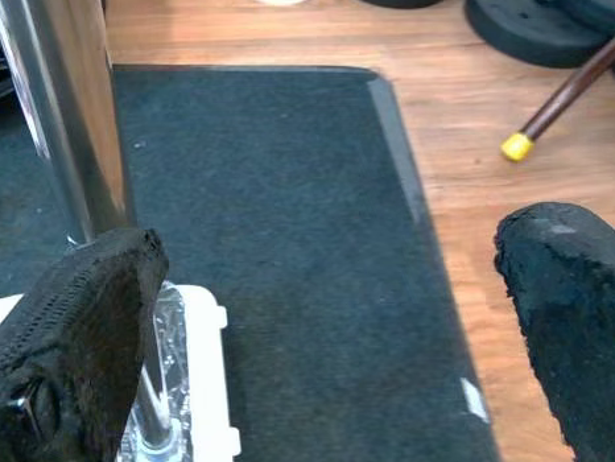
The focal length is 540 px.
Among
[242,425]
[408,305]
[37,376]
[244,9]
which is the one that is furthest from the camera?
[244,9]

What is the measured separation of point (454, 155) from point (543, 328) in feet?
1.84

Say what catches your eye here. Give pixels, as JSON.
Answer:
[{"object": "pole", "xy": [50, 54]}]

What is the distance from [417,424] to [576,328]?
387 mm

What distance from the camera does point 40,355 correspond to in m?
0.06

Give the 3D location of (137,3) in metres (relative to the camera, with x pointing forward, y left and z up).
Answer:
(0.721, 0.239, 0.320)

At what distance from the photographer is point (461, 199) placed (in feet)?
1.92

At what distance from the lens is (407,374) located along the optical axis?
0.46 meters

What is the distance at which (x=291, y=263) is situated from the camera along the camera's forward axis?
1.665 ft

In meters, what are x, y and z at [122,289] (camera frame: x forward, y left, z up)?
(0.081, 0.028, -0.009)

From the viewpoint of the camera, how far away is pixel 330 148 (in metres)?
0.60

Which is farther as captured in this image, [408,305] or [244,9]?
[244,9]

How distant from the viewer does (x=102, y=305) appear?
73 mm

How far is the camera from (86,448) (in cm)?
6.6

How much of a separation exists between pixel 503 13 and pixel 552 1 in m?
0.09

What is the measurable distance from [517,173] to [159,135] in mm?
406

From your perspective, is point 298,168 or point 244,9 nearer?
point 298,168

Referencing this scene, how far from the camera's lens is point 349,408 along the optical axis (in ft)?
1.44
